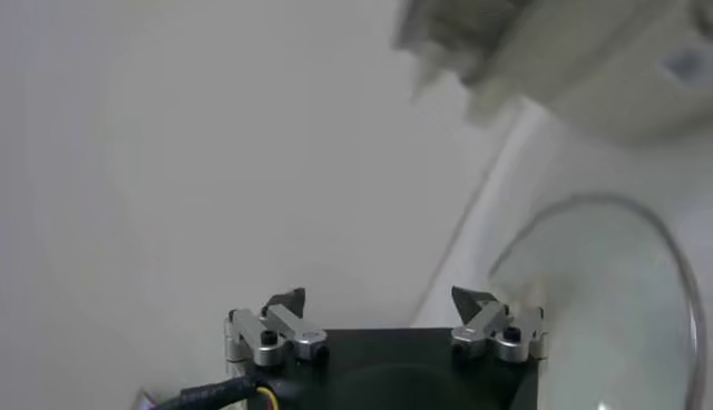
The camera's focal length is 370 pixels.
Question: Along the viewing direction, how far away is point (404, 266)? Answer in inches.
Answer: 26.7 in

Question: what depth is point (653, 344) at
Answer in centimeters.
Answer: 21.6 cm

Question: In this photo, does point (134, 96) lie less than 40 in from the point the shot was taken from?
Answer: Yes

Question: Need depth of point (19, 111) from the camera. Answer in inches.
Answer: 25.9 in

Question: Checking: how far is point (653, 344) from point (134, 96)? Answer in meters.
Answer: 0.776 m

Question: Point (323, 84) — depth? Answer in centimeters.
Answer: 63.0 cm

